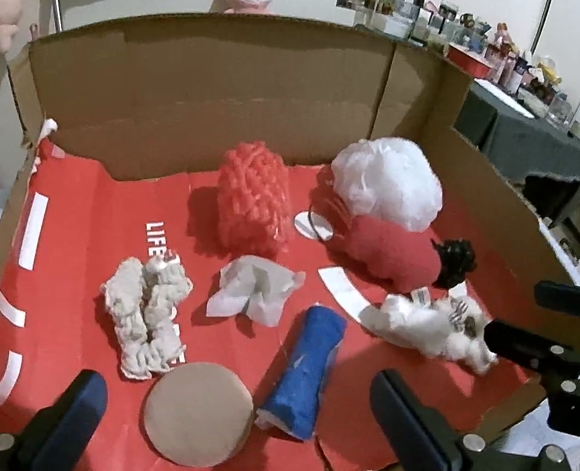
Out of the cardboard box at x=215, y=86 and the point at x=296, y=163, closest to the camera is the cardboard box at x=215, y=86.
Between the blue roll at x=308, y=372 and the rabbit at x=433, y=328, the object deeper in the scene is the rabbit.
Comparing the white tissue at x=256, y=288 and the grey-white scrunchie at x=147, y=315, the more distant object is the white tissue.
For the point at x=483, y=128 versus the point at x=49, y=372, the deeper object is the point at x=483, y=128.
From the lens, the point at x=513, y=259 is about 240 millimetres away.
